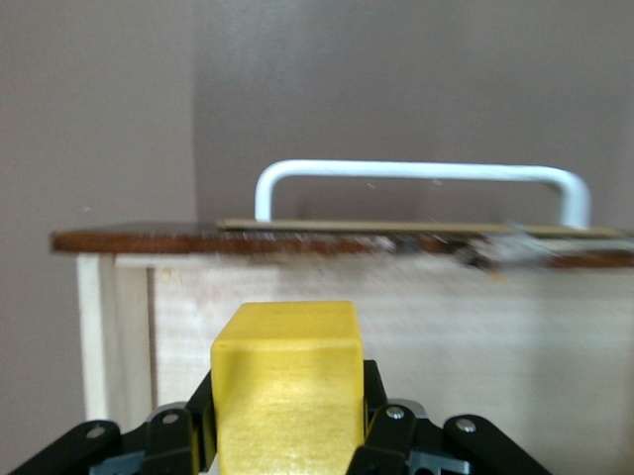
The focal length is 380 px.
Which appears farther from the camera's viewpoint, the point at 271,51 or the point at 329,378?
the point at 271,51

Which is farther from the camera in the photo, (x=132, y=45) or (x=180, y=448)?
(x=132, y=45)

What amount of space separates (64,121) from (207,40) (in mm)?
128

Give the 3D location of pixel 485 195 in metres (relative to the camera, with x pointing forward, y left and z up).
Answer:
(0.316, -0.138, 0.036)

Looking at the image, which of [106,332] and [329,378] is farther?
[106,332]

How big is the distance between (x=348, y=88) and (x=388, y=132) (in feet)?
0.15

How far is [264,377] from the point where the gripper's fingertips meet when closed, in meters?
0.04

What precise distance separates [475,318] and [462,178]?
0.13m

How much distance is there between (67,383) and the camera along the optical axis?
34.7 centimetres

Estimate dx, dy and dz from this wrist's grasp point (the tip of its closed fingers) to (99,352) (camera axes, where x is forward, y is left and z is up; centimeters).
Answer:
(1.6, 9.3, 0.6)

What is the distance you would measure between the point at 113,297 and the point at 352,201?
19.0 cm

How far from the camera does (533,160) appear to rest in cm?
31.0

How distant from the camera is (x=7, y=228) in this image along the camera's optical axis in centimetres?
31.4

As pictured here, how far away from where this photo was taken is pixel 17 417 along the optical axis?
353 millimetres

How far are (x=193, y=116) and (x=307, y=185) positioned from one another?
0.10 meters

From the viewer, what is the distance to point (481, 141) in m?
0.30

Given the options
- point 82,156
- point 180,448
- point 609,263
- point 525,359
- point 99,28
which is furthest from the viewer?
point 82,156

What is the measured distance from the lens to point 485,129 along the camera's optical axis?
30.3cm

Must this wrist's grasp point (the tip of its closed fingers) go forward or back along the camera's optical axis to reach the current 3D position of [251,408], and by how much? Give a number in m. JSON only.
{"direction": "back", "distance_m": 0.035}

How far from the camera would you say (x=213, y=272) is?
0.23m

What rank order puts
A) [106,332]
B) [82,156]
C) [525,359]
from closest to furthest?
[106,332], [525,359], [82,156]

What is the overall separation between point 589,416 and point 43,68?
460 millimetres

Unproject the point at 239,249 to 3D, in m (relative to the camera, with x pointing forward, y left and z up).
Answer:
(0.156, 0.033, -0.004)

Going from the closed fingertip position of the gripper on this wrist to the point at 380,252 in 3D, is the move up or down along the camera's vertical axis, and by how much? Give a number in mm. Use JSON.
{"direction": "up", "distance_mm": 54}

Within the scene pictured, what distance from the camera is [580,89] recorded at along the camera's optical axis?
0.975 feet

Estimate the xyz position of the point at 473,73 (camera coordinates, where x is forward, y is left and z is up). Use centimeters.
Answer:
(29.3, -11.8, 12.7)

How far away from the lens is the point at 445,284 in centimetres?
23.0
